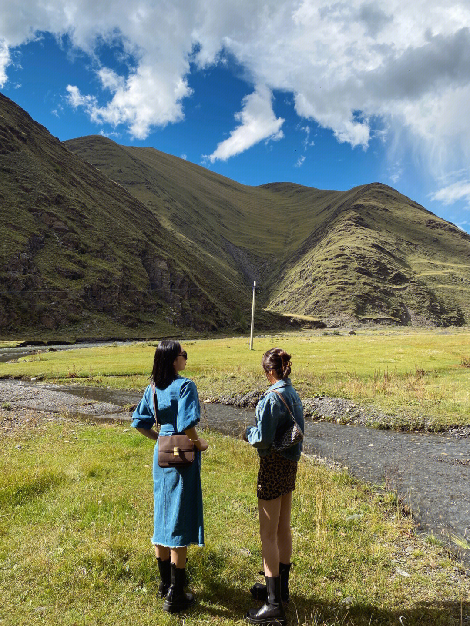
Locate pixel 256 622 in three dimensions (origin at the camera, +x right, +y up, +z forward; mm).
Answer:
(271, -3898, 4496)

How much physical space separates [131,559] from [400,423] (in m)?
16.9

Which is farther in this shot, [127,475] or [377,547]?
[127,475]

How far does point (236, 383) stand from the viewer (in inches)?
1091

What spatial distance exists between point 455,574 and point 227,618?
4.56 metres

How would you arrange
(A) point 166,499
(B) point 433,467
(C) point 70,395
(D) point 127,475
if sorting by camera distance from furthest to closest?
(C) point 70,395 → (B) point 433,467 → (D) point 127,475 → (A) point 166,499

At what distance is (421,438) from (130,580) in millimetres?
15769

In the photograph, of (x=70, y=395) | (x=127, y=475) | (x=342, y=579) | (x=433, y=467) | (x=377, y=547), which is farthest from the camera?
(x=70, y=395)

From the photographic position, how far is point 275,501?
4816 mm

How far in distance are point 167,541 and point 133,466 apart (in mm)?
6325

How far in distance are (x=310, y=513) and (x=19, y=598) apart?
5.66 meters

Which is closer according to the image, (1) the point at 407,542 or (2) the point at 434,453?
(1) the point at 407,542

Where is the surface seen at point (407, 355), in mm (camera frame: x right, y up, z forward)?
(19416, -4762, 40312)

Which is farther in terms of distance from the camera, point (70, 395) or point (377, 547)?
point (70, 395)

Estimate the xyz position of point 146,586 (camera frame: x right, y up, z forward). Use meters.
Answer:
(-1.25, -3.87, 5.06)

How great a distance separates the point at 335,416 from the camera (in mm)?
20734

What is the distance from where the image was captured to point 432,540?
7703 mm

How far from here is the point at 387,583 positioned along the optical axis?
230 inches

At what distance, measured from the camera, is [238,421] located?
66.5ft

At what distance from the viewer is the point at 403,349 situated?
46406 mm

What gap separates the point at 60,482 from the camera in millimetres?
8508

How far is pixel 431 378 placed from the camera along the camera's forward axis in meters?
27.2

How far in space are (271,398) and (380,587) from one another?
3832 millimetres
